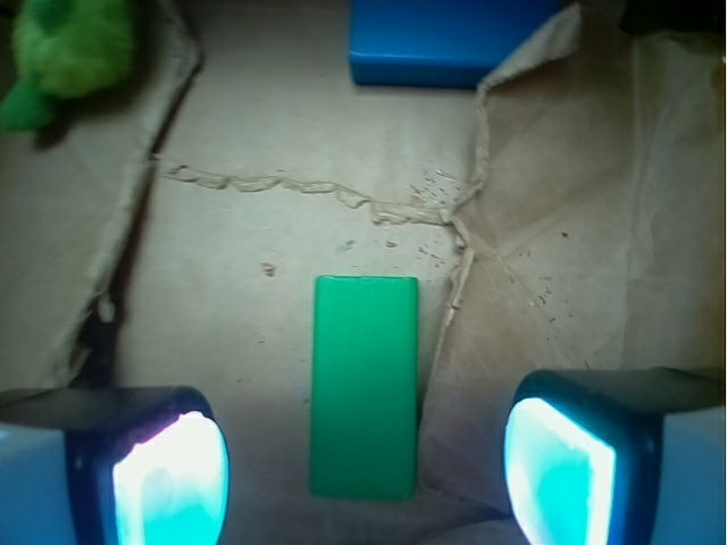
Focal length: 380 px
The object referred to as the green block is roughly six centimetres long.
The range from the camera to the green block is ten centimetres.
The true width of the green block is three centimetres.
